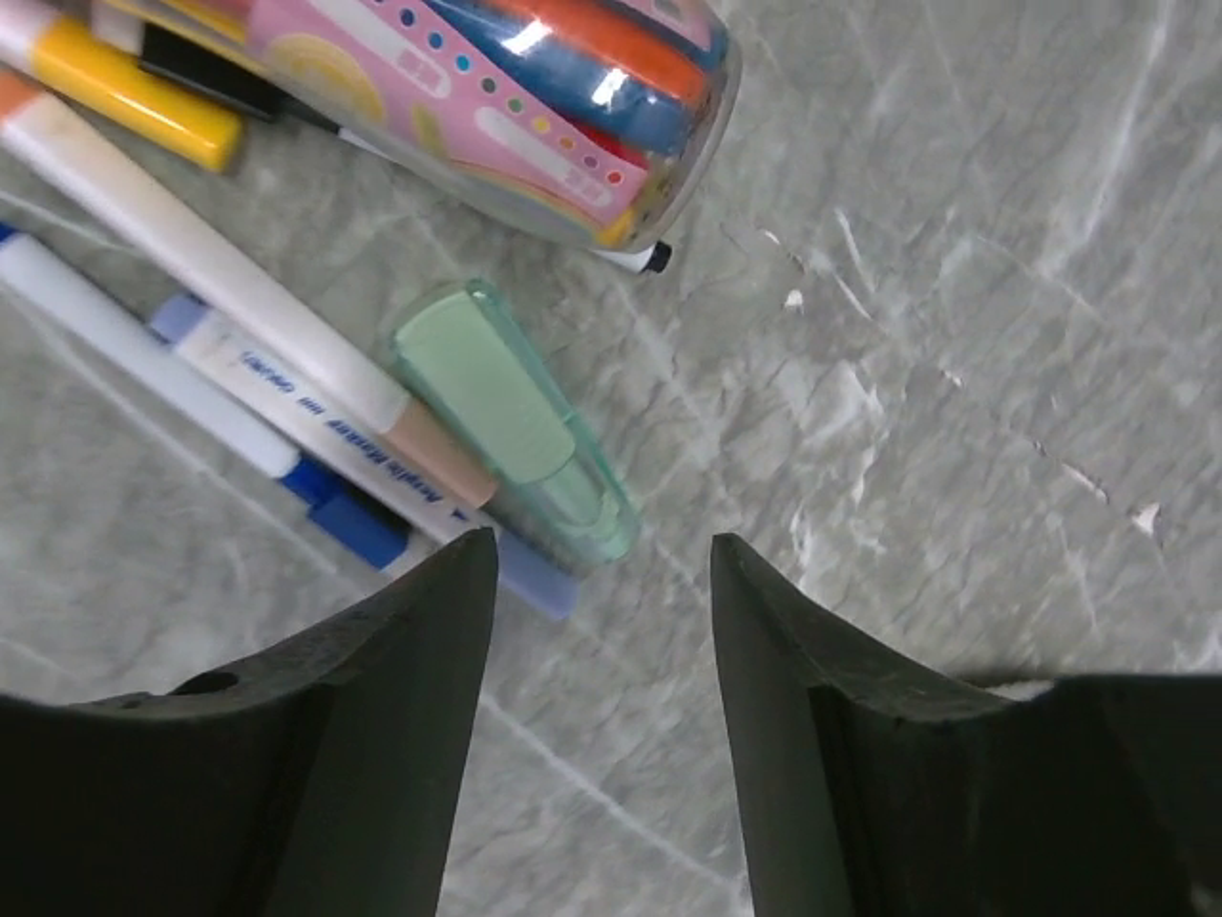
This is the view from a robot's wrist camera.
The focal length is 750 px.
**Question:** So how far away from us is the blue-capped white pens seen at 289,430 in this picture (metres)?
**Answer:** Approximately 0.168 m.

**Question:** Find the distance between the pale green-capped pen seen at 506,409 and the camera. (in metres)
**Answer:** Approximately 0.171 m.

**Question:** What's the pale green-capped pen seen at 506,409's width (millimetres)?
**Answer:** Approximately 24 mm.

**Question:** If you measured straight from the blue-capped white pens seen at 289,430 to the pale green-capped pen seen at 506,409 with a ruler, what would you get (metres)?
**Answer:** Approximately 0.049 m.

